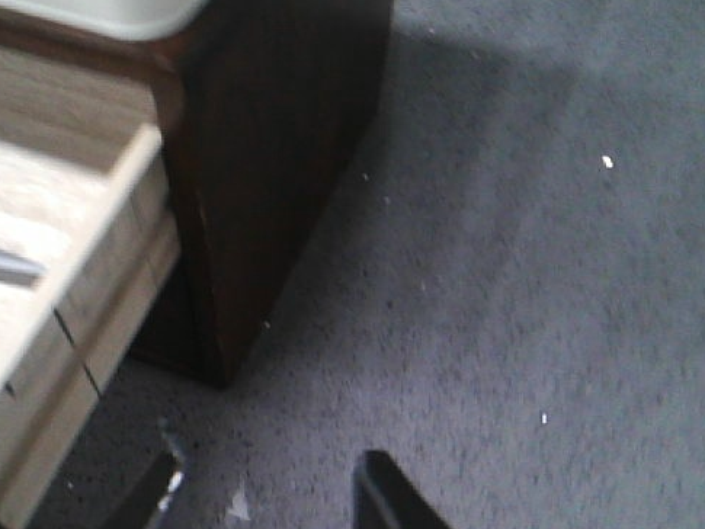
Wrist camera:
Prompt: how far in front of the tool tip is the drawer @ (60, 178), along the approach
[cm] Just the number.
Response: 19.8

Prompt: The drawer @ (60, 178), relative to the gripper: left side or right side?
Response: left

